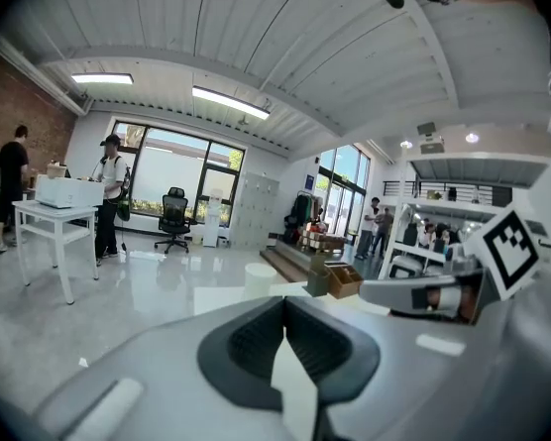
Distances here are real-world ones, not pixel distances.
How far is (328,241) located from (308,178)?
214.3 cm

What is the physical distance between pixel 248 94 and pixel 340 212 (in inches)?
180.29

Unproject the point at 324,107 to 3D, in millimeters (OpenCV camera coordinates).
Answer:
(779, -1834, 2011)

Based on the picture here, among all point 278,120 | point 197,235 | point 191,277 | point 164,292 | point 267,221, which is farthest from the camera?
point 267,221

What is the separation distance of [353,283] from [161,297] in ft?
5.851

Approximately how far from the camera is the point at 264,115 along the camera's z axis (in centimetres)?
202.6

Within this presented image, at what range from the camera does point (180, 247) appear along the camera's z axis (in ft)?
8.820

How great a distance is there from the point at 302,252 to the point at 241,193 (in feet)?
6.105

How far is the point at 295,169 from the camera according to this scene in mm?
4317

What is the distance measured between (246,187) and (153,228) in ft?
7.656

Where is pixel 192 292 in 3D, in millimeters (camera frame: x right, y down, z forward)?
(-964, 836, 1512)

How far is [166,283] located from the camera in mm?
1514

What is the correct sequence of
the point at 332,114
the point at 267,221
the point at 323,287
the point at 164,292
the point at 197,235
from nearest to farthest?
the point at 323,287, the point at 164,292, the point at 332,114, the point at 197,235, the point at 267,221

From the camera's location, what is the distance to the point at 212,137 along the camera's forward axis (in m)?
3.298

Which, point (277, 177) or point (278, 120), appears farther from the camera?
point (277, 177)

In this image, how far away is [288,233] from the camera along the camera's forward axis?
13.194ft

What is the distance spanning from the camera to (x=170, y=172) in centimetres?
313.4

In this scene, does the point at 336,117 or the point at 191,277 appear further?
the point at 336,117

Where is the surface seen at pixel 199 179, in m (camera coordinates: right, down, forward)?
(-1.894, -1.017, 3.454)

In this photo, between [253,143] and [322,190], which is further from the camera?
[322,190]

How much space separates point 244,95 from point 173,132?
2180 mm

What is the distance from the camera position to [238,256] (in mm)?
2965

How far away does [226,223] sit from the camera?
390.3 centimetres
